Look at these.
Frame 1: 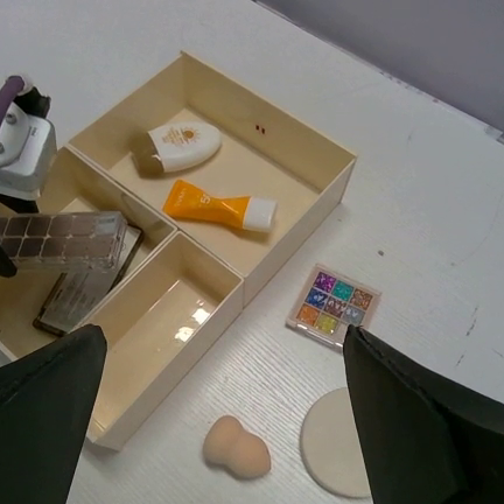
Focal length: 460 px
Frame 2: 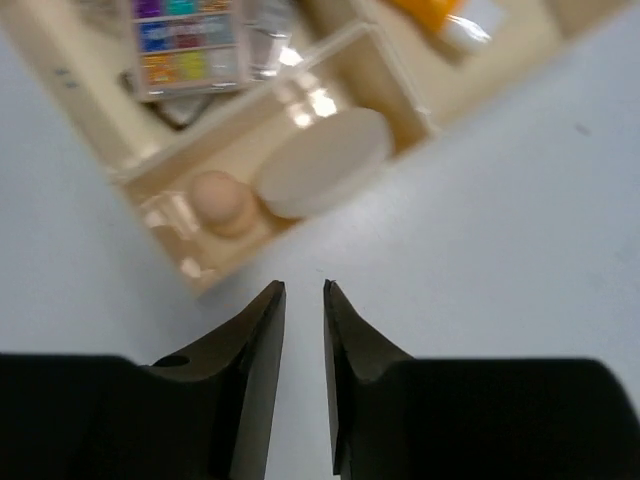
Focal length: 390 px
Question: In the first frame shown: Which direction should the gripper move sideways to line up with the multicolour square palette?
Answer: right

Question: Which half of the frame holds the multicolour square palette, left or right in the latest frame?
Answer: left

